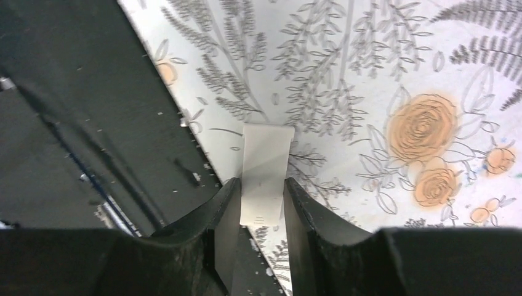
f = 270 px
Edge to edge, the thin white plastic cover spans 2.4 centimetres.
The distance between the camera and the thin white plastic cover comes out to 14.0 centimetres.
